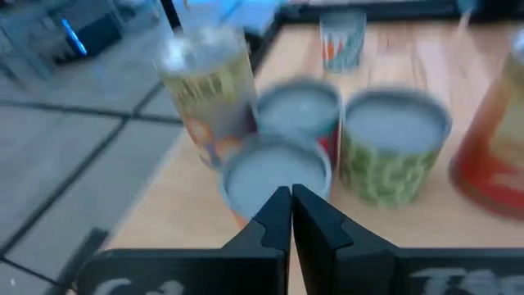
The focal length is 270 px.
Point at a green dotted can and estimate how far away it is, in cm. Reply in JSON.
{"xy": [395, 120], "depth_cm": 16.3}
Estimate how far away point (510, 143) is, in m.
0.139
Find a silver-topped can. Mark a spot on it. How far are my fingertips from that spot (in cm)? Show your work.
Where the fingertips would meet: pixel (289, 197), depth ≈ 11.0 cm
Silver-topped can: pixel (202, 65), depth ≈ 15.9 cm
Ahead = object depth − fingertip depth = 15.9 − 11.0 = 4.9 cm
Right of the fingertips ≈ -4.7 cm
Down from the fingertips ≈ -7.0 cm
Distance = √(ahead² + right² + down²) = √(4.9² + (-4.7)² + (-7.0)²) = 9.8 cm
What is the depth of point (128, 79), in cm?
220.5
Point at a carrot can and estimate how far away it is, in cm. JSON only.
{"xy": [488, 162], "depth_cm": 15.4}
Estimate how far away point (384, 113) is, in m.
0.168
